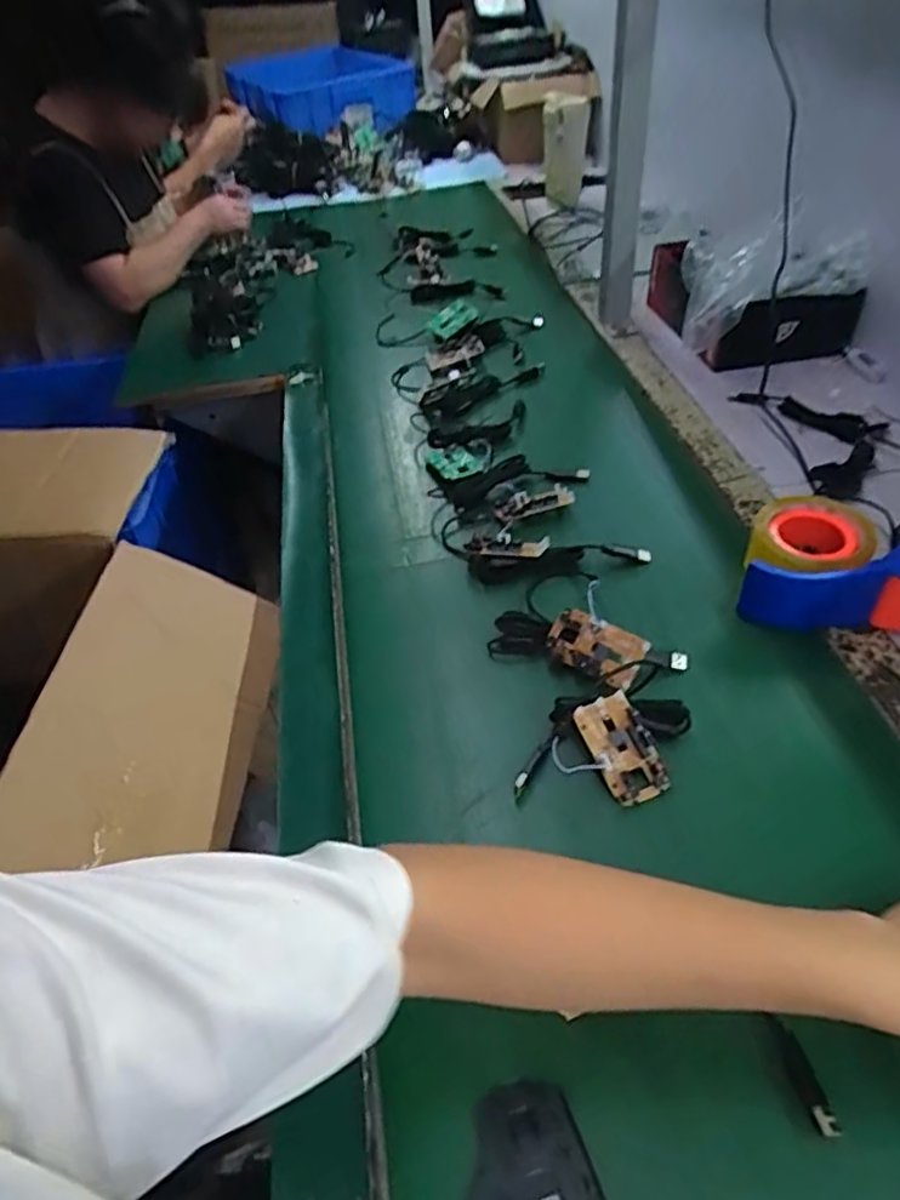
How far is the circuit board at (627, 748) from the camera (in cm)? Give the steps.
Opposite edges: (599, 697), (650, 800)
Real size: about 8.5 cm
Size in pixels = sqrt((650 - 599)^2 + (800 - 697)^2) = 115 px
Focal length: about 730 px
Depth = focal length * real size / size in pixels = 730 * 8.5 / 115 = 54.0 cm
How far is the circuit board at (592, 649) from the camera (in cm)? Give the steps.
Opposite edges: (550, 628), (639, 670)
Real size: about 8.1 cm
Size in pixels = sqrt((639 - 550)^2 + (670 - 628)^2) = 98 px
Depth = focal length * real size / size in pixels = 730 * 8.1 / 98 = 60.3 cm
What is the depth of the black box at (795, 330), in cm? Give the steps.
Opposite edges: (700, 354), (854, 332)
Real size: about 20.0 cm
Size in pixels = sqrt((854 - 700)^2 + (354 - 332)^2) = 156 px
Depth = focal length * real size / size in pixels = 730 * 20.0 / 156 = 93.6 cm
